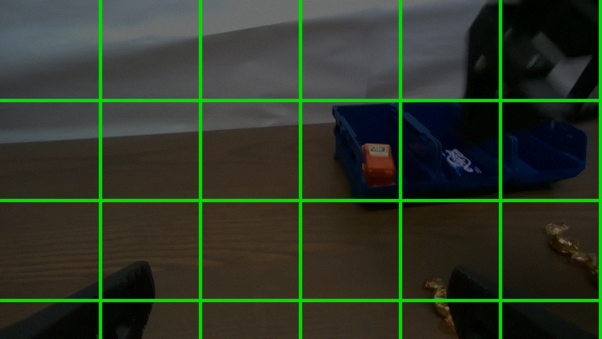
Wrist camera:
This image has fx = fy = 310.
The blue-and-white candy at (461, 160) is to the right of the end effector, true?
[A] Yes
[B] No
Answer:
[A] Yes
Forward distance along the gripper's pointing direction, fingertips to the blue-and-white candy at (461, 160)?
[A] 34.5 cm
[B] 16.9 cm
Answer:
[A] 34.5 cm
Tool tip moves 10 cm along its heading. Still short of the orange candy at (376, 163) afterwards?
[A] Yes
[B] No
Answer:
[A] Yes
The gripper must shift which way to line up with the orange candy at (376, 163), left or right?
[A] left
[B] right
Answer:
[B] right
